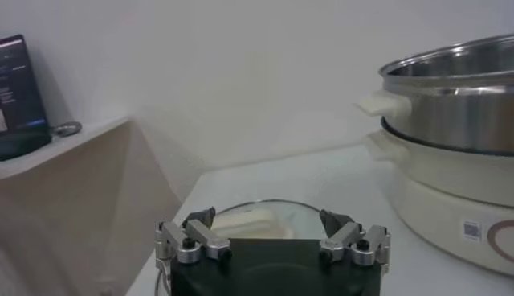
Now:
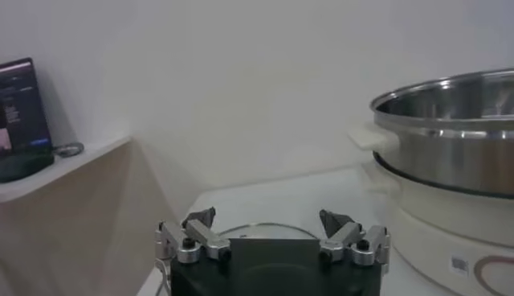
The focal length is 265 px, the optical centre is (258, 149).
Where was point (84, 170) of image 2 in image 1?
[83, 151]
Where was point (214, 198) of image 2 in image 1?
[216, 178]
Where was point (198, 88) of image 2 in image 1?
[197, 65]
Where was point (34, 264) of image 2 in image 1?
[38, 246]
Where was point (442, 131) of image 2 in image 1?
[457, 89]
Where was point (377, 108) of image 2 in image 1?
[387, 73]
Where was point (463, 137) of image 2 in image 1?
[479, 93]
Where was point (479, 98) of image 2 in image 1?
[492, 65]
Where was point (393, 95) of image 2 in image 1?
[404, 63]
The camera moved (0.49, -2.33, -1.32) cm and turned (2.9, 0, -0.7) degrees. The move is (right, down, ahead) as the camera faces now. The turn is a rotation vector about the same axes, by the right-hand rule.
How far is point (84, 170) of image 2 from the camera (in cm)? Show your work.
Match in image 1: (83, 151)
Lens distortion: small
Without the rotation = (83, 151) rotated by (-2.9, 0, 0.7) degrees = (83, 162)
Disparity in y = 162 - 170 = -8 px, too small to triangulate
Estimated depth: about 82.3 cm
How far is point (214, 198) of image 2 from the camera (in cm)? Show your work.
Match in image 1: (216, 178)
Lens distortion: small
Without the rotation = (216, 178) rotated by (-2.9, 0, 0.7) degrees = (215, 191)
Disparity in y = 191 - 198 = -7 px, too small to triangulate
Estimated depth: about 72.1 cm
